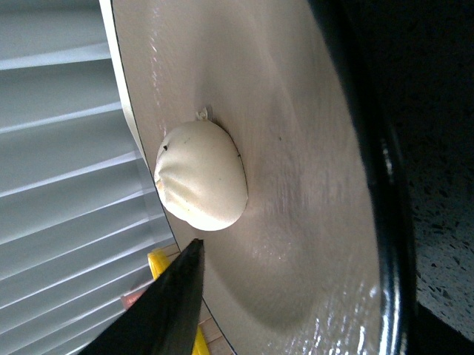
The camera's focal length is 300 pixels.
[request] Which is further off, the plate or the bun?
[reply] the bun
[request] Could you tell me the width of the bun?
[reply] 44 millimeters
